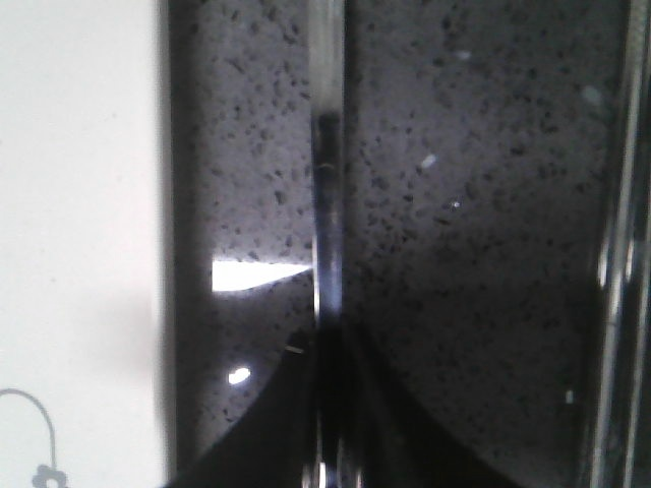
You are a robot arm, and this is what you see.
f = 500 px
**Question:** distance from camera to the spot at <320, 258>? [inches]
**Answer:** about 4.8in

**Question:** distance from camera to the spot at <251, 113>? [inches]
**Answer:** about 4.8in

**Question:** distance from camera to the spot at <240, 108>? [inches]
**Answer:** about 4.8in

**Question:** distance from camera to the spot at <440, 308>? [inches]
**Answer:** about 4.8in

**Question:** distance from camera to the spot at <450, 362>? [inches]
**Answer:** about 4.8in

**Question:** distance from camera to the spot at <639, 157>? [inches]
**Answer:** about 4.3in

